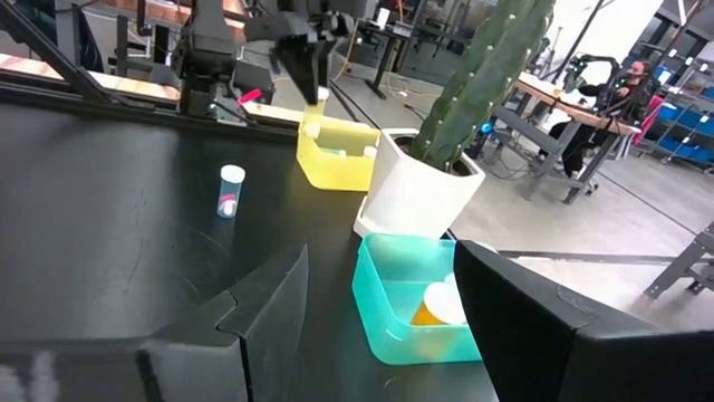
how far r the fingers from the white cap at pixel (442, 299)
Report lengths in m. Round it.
~0.25 m
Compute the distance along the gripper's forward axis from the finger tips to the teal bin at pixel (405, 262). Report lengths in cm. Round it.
~28 cm
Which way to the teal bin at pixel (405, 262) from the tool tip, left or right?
right
